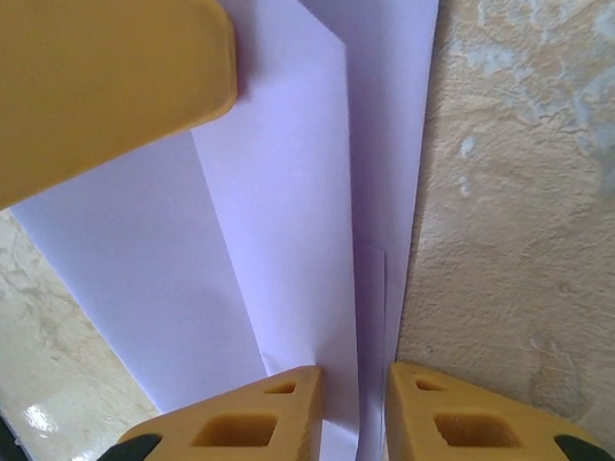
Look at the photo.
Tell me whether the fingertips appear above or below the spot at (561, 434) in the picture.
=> above
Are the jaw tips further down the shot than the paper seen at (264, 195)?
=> yes
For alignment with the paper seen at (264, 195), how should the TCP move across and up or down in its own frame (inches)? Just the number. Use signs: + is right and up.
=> [-0.8, +1.4]
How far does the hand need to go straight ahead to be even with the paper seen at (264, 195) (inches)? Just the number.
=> 0.6
